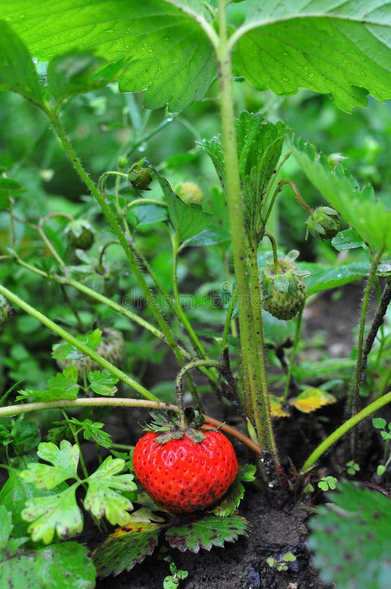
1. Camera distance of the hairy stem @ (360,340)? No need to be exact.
about 11 inches
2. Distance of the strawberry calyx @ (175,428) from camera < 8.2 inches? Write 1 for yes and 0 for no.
0
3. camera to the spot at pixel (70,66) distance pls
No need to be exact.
about 9 inches
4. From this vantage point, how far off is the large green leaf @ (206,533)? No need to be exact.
about 10 inches
